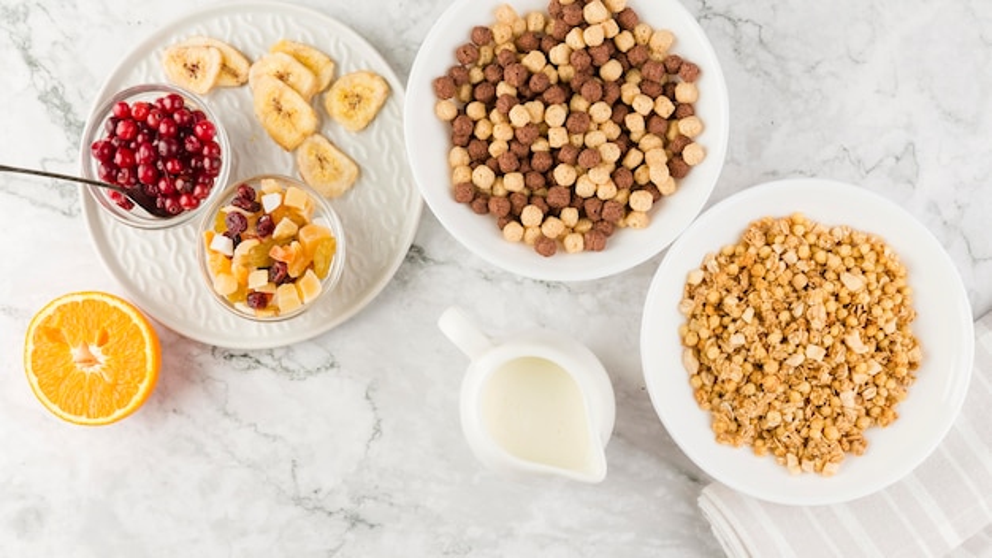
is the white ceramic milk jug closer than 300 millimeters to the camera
No
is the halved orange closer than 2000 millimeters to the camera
Yes
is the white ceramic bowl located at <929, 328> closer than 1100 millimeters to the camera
Yes
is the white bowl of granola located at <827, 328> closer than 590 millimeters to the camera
No
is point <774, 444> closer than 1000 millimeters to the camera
Yes
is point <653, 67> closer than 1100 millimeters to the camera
Yes
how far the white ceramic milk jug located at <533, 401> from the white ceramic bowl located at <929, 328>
228 millimeters
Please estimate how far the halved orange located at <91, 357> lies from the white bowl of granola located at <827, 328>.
410 millimeters
